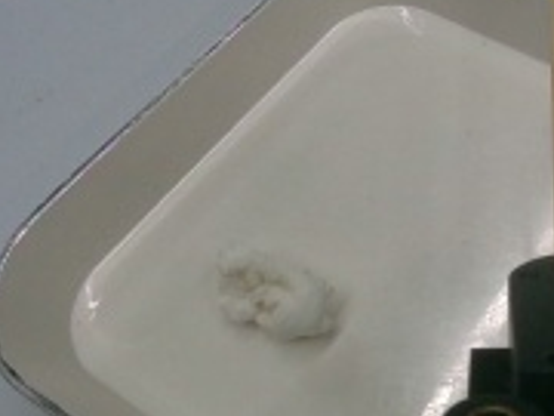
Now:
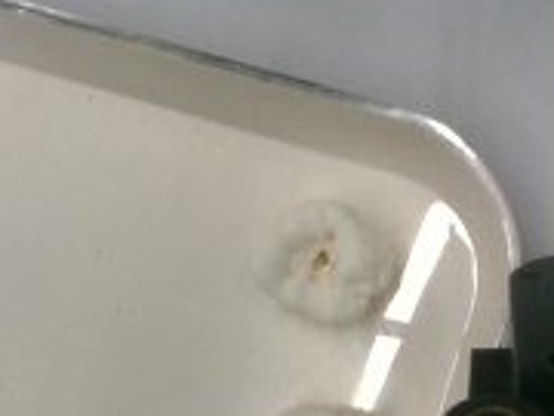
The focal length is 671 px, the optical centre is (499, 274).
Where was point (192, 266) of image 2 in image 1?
[539, 158]
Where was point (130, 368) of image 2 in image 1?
[476, 213]
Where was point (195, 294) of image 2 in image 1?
[538, 176]
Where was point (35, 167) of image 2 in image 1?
[430, 74]
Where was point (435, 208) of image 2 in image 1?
out of view
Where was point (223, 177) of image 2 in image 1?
out of view
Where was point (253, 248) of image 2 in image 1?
out of view
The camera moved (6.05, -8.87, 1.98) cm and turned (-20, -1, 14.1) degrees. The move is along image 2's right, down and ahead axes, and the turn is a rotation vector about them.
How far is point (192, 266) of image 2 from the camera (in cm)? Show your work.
In image 1: (539, 158)
Lens distortion: small
Without the rotation = (539, 158) rotated by (20, 1, -14.1) degrees = (492, -117)
Shift in y = -117 - 266 = -383 px
Pixels from centre = -117 - 274 = -391 px
Depth = (focal length · move down - pixels from centre · move ahead) / shift = (671 · (-8.87) - (-391) · 1.98) / (-383) = (-5951.77 - (-774.18)) / (-383) = -5177.59 / (-383) = 13.5 cm
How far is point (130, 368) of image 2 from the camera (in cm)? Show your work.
In image 1: (476, 213)
Lens distortion: small
Without the rotation = (476, 213) rotated by (20, 1, -14.1) degrees = (440, -32)
Shift in y = -32 - 368 = -400 px
Pixels from centre = -32 - 274 = -306 px
Depth = (focal length · move down - pixels from centre · move ahead) / shift = (671 · (-8.87) - (-306) · 1.98) / (-400) = (-5951.77 - (-605.88)) / (-400) = -5345.89 / (-400) = 13.4 cm
